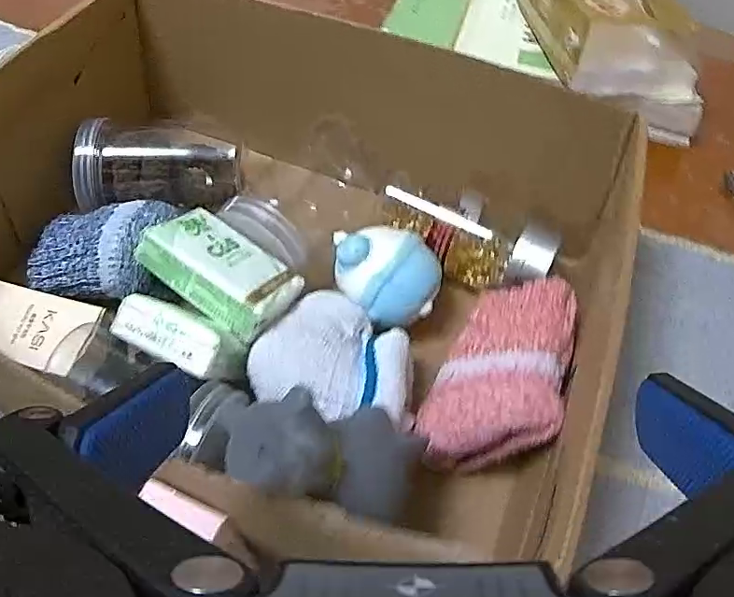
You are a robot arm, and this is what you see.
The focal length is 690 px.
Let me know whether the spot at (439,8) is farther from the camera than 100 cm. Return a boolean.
false
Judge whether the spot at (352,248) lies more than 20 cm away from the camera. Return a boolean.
true
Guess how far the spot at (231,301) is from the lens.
Maybe 28.1 cm.
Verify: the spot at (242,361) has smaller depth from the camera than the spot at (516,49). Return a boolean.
true
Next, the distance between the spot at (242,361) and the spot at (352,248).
Just about 7.4 cm.
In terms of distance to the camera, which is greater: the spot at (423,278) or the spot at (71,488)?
The spot at (423,278) is further.
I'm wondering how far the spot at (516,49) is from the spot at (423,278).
I get 24.3 cm.
